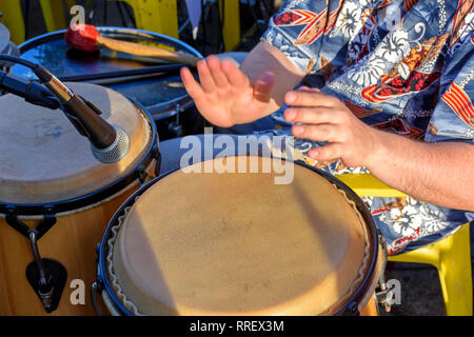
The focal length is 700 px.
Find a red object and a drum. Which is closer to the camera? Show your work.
Red object: at (82, 37), depth: about 128.0 cm
Drum: at (240, 244), depth: about 78.1 cm
Depths: 78.1 < 128.0
Closer to the camera: drum
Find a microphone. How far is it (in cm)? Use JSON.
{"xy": [87, 120], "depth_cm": 76.7}
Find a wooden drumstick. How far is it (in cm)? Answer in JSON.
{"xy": [96, 41], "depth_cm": 128.6}
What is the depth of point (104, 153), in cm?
81.3
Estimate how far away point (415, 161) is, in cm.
84.2
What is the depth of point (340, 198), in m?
0.822
